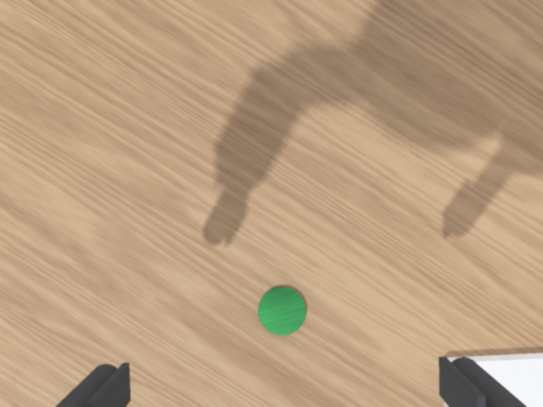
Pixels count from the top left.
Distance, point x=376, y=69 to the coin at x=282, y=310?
12.8 cm

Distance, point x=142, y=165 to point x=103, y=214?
3.1 cm

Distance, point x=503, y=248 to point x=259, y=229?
12.3 cm

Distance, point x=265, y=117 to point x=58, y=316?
14.5 cm

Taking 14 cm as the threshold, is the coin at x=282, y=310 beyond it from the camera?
Yes

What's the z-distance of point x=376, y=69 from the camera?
18.3 cm

